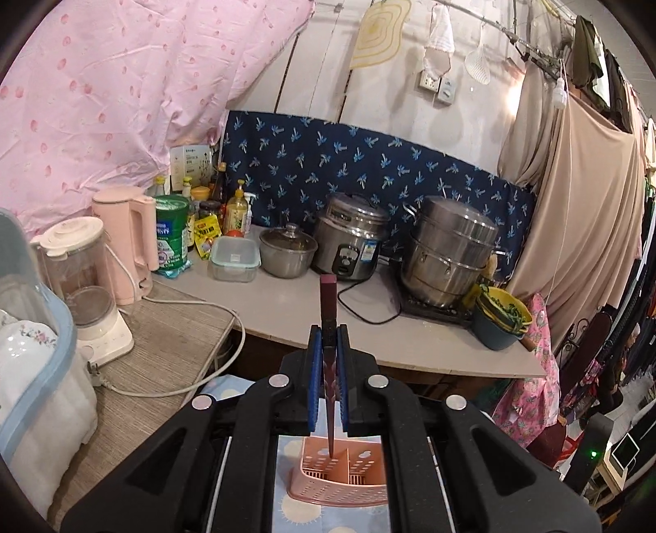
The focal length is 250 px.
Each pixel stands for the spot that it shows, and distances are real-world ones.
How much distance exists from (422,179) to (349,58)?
63.7 centimetres

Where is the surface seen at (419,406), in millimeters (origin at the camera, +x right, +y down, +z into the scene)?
(27, 42, 64)

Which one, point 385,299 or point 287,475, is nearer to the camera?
point 287,475

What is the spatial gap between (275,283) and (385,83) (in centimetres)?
94.7

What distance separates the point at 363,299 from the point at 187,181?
0.669 m

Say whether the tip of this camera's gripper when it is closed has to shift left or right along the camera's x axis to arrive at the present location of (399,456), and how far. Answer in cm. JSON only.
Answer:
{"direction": "right", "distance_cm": 1.7}

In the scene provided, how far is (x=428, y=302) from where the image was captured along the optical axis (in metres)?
0.763

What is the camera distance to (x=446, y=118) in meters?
0.909

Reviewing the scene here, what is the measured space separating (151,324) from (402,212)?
3.145ft

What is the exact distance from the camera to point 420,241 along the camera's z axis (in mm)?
742

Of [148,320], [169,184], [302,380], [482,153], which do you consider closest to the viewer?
[302,380]

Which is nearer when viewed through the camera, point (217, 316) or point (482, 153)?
point (217, 316)

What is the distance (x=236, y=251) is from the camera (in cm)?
71.6

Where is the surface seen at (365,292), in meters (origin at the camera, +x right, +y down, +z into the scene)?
(0.120, 0.088, 0.833)

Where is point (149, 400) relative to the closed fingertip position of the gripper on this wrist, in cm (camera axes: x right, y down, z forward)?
(-28.5, 17.9, 15.1)

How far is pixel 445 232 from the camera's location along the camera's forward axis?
0.670 meters

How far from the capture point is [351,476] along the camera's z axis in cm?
32.2

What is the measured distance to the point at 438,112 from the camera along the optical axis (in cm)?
90.2

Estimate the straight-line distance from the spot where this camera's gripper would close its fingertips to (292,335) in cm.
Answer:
46.1

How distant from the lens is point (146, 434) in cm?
22.8

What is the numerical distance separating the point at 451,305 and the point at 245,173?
971 mm

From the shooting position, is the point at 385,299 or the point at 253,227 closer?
the point at 385,299

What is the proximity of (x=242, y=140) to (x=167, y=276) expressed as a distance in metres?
0.653

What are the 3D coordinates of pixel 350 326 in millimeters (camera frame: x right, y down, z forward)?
(57, 160, 648)

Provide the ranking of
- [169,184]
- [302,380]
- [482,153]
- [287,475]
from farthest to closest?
1. [482,153]
2. [169,184]
3. [287,475]
4. [302,380]

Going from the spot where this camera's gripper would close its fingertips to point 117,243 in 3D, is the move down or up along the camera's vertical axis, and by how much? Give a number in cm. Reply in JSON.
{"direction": "up", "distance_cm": 7.9}

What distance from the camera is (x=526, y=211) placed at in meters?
0.896
